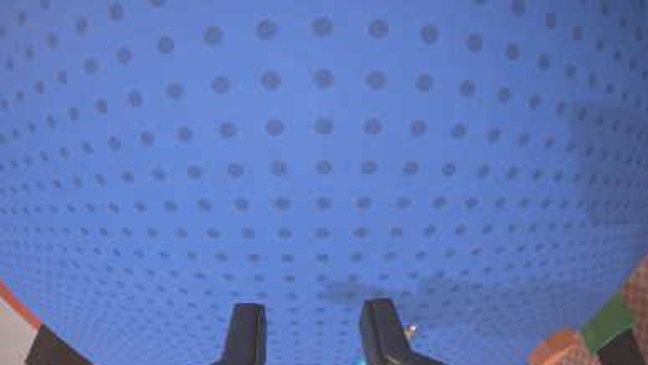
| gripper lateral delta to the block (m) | right by 0.228 |
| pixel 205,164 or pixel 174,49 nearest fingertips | pixel 205,164 |
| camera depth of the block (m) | 0.169 |
